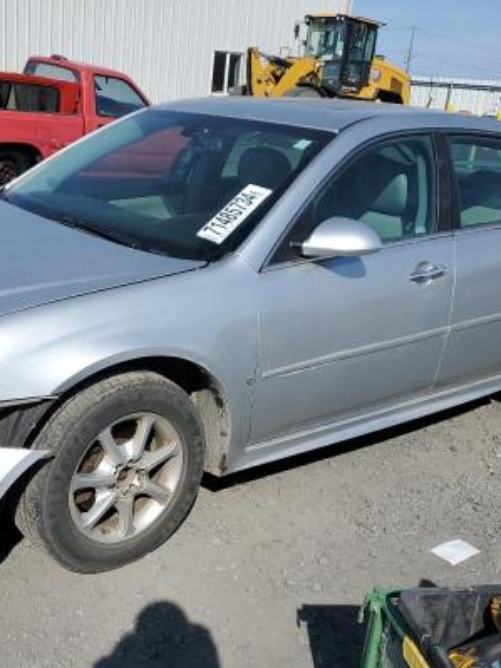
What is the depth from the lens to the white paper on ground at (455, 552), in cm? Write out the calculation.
Edges: (429, 551), (480, 551)
Physical size parallel to the image plane: about 20.1 cm
Size in the image = 480 - 429 = 51 px
Focal length: about 830 px
Depth = focal length * physical size / size in the image = 830 * 20.1 / 51 = 327.1 cm
